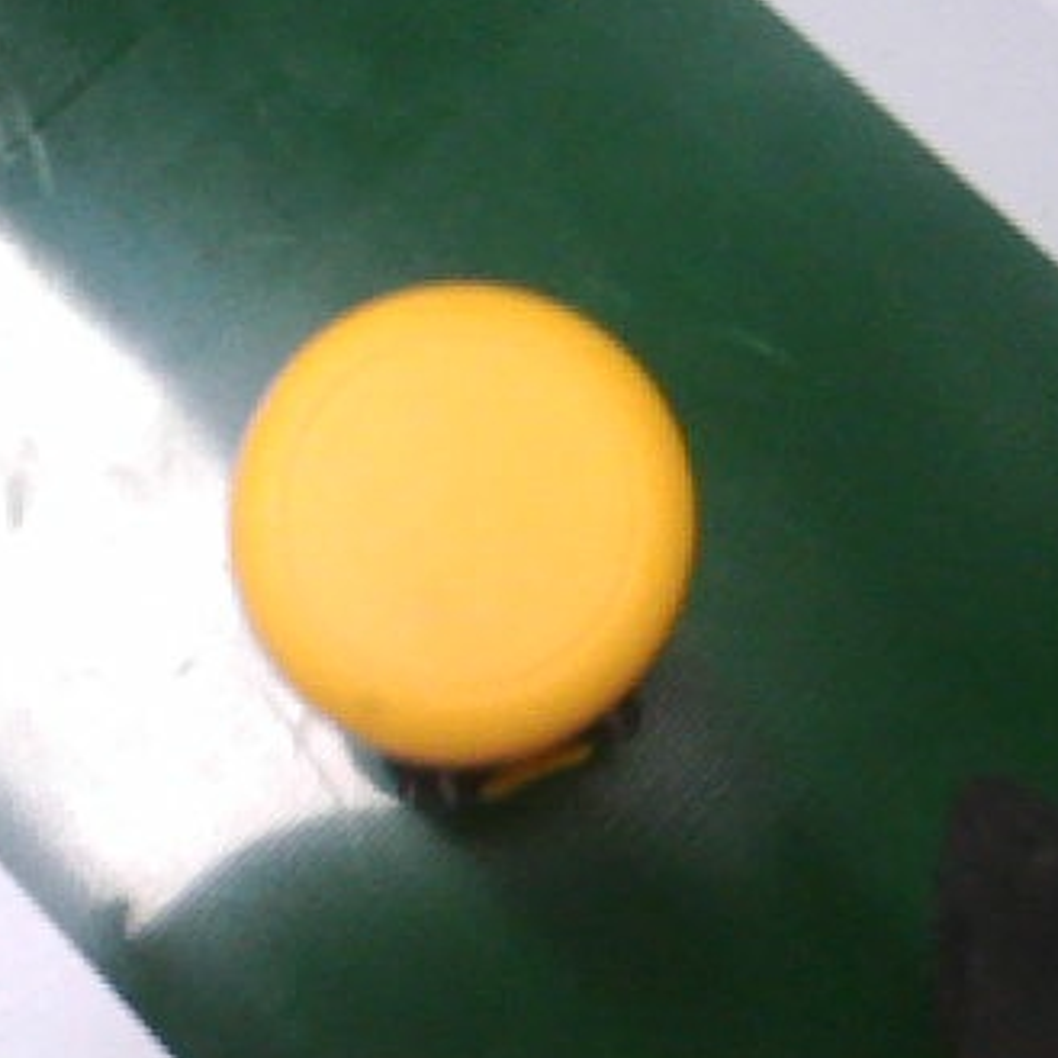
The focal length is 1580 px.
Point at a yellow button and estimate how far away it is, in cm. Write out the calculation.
Location: (464, 503)
Opposite edges: (297, 355), (629, 687)
Apparent size = √((629 − 297)² + (687 − 355)²) = 470 px
Real size ≈ 3.7 cm
Depth = focal length × real size ÷ apparent size = 1580 × 3.7 ÷ 470 = 12.4 cm
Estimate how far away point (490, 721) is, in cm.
11.8
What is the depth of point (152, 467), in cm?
20.6
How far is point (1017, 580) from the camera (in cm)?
20.1
